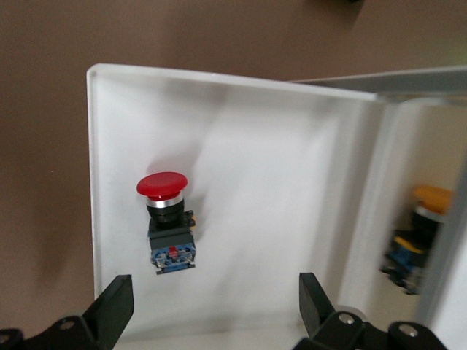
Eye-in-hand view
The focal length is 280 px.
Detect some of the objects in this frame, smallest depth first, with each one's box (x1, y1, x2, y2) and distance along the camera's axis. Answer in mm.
red push button switch: [136, 172, 188, 201], 203 mm
white plastic bin: [88, 64, 467, 349], 252 mm

